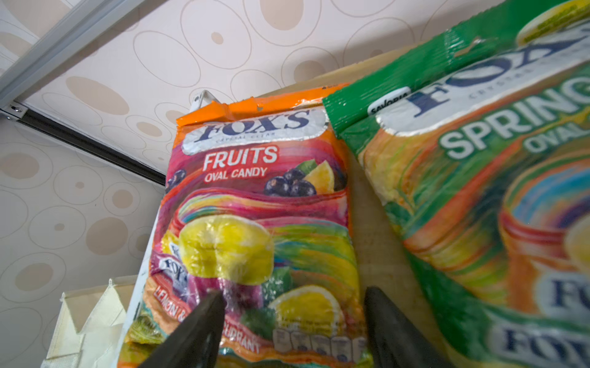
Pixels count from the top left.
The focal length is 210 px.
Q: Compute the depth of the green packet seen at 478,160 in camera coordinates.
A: Approximately 7.1 cm
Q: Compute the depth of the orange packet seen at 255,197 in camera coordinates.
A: Approximately 10.2 cm
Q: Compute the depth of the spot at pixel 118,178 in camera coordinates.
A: Approximately 66.8 cm
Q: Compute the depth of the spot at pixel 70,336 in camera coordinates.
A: Approximately 27.4 cm
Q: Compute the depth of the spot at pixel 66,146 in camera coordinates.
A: Approximately 56.1 cm
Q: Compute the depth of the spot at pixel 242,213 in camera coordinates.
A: Approximately 10.0 cm
